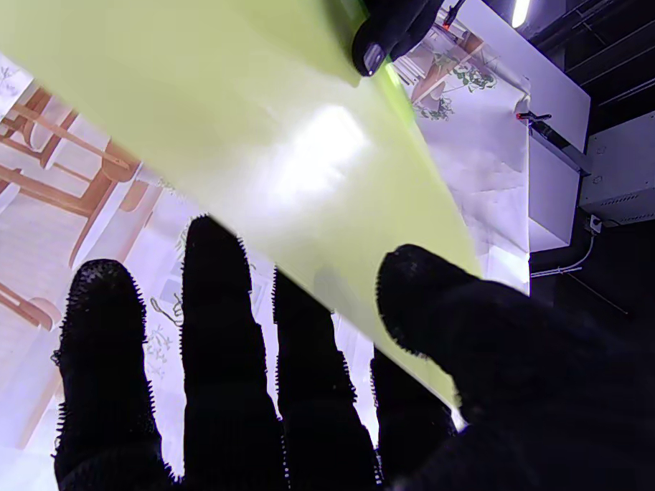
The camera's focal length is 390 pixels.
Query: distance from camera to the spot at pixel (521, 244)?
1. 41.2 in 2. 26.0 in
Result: 1
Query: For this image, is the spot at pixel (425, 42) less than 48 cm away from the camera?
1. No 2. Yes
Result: 1
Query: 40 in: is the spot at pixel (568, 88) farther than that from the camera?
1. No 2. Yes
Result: 2
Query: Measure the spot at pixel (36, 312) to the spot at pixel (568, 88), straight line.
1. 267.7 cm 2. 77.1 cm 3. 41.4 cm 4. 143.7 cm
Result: 1
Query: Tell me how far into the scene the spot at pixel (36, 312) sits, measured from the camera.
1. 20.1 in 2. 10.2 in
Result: 1
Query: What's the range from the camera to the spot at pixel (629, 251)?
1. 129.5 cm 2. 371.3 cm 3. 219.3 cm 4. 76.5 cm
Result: 3
